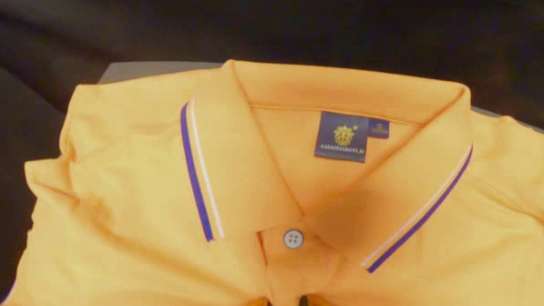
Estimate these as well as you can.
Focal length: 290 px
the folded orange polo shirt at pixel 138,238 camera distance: 14.6 centimeters
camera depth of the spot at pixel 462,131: 13.4 centimeters
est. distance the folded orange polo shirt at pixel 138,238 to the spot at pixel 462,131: 19.1 centimeters
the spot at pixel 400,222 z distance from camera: 12.2 centimeters
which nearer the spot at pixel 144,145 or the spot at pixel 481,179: the spot at pixel 481,179
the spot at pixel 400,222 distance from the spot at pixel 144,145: 15.0 centimeters
